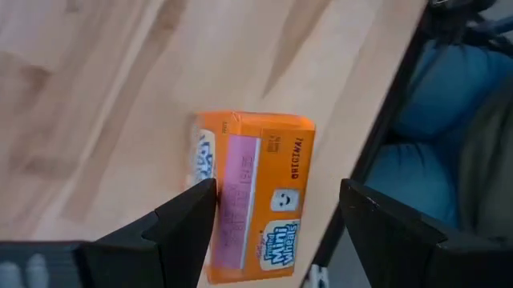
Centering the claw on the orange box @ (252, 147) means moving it 1.2 cm to the left and 2.2 cm up.
